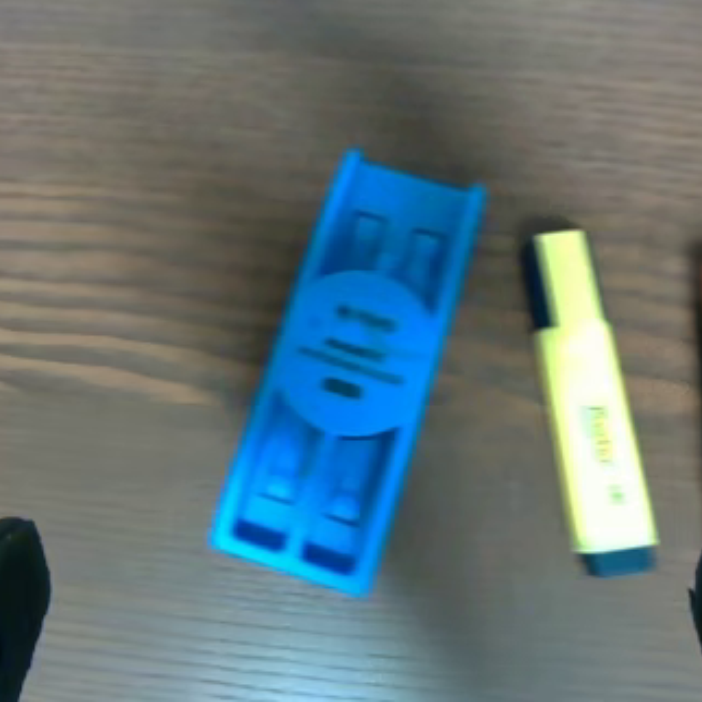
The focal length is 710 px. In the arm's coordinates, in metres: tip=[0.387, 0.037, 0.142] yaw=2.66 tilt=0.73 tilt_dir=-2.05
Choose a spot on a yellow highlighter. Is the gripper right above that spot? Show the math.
Yellow highlighter: pixel (585, 393)
Where the gripper would land: (360, 531)
Error right in the image ~ 0.075 m
Error up in the image ~ 0.045 m
Image right, in the arm's axes = (cos(yaw), sin(yaw)) = (cos(2.66), sin(2.66)) = (-0.886, 0.463)
Image up, in the arm's axes = (-sin(yaw), cos(yaw)) = (-0.463, -0.886)
Move = error right * image right + error up * image up = 0.075 * (-0.886, 0.463) + 0.045 * (-0.463, -0.886) = (-0.087, -0.005) m
Target = tip + move = (0.387, 0.037) + (-0.087, -0.005) = (0.300, 0.032) m
Distance to move = sqrt((-0.087)**2 + (-0.005)**2) = 0.087 m
Lined up (within 0.02 m)? 0.087 >= 0.02, so no
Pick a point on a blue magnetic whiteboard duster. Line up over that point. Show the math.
Blue magnetic whiteboard duster: pixel (312, 485)
Where the gripper would land: (360, 531)
Error right in the image ~ -0.015 m
Error up in the image ~ 0.014 m
Image right, in the arm's axes = (cos(yaw), sin(yaw)) = (cos(2.66), sin(2.66)) = (-0.886, 0.463)
Image up, in the arm's axes = (-sin(yaw), cos(yaw)) = (-0.463, -0.886)
Move = error right * image right + error up * image up = -0.015 * (-0.886, 0.463) + 0.014 * (-0.463, -0.886) = (0.007, -0.019) m
Target = tip + move = (0.387, 0.037) + (0.007, -0.019) = (0.394, 0.018) m
Distance to move = sqrt(0.007**2 + (-0.019)**2) = 0.02025 m
Lined up to begin with (within 0.02 m)? 0.02025 >= 0.02, so no
